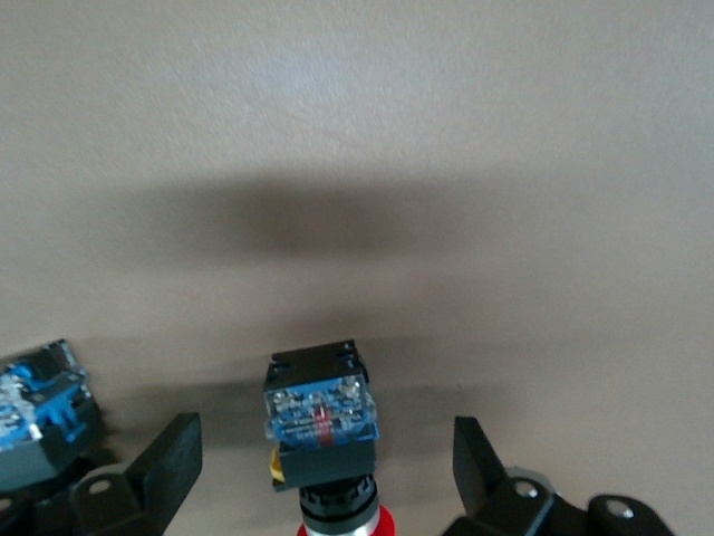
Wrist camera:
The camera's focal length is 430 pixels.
Depth to the red button at (324, 430), please. No need to be exact. -> 14 centimeters.
What's the depth to the spot at pixel (403, 382)? No need to be exact. -> 17 centimeters.
The spot at pixel (337, 415) or the spot at pixel (623, 444), which one's closer? -> The spot at pixel (337, 415).
